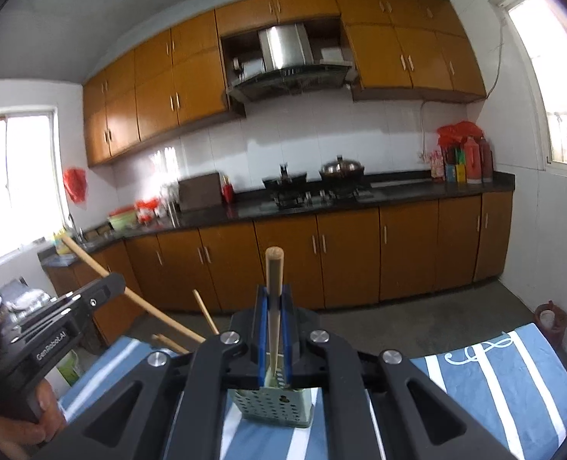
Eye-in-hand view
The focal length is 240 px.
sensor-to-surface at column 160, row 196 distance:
1.96 m.
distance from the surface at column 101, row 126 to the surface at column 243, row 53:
1.46 m.
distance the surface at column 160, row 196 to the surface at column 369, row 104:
1.99 m.
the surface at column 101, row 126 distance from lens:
1.55 m.
